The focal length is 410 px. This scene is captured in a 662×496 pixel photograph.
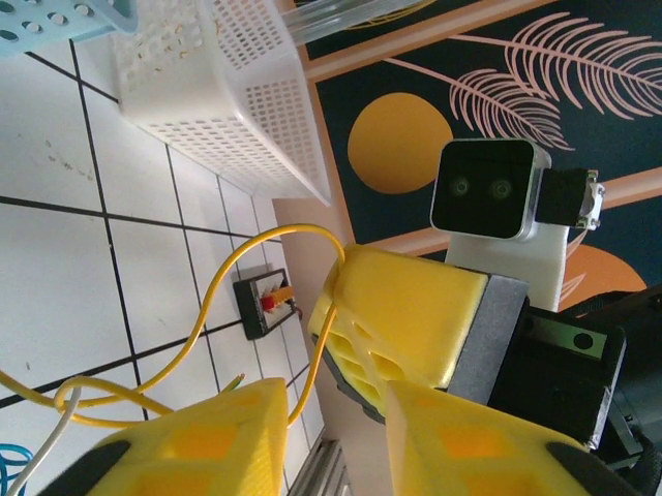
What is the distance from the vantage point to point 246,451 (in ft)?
0.203

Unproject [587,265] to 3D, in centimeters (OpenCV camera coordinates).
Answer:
(40.9, 2.3, 64.2)

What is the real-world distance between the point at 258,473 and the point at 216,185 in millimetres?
444

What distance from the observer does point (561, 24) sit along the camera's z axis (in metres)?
0.659

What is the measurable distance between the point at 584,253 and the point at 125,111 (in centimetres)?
66.2

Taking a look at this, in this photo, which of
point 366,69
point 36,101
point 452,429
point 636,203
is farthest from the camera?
point 366,69

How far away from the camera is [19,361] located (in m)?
0.197

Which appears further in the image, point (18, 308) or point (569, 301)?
point (569, 301)

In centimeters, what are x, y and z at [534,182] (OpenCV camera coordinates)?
(8.3, -2.7, 16.4)

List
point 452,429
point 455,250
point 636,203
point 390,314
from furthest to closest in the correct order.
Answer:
1. point 636,203
2. point 455,250
3. point 390,314
4. point 452,429

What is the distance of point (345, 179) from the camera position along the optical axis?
2.378 ft

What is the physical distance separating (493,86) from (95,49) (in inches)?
23.47

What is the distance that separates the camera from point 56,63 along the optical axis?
0.889ft

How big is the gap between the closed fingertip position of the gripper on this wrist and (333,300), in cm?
2.4

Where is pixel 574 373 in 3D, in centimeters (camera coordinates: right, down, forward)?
(8.5, 4.3, 14.0)

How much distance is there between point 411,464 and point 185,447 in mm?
39

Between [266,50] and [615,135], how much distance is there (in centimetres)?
55.6

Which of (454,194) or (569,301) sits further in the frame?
(569,301)

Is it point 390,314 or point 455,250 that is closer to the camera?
point 390,314

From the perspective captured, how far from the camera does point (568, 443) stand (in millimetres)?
64

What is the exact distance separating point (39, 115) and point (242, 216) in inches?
11.42

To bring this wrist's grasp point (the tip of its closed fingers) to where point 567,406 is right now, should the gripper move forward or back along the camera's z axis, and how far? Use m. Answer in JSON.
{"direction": "forward", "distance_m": 0.040}

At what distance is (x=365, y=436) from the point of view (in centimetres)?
69.4

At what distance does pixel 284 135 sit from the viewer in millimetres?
603

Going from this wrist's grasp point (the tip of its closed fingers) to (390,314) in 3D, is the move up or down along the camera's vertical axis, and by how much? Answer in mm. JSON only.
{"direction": "up", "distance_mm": 18}

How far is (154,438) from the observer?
6.5 cm

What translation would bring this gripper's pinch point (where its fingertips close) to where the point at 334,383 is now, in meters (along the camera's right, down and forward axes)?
(0.008, 0.197, 0.612)
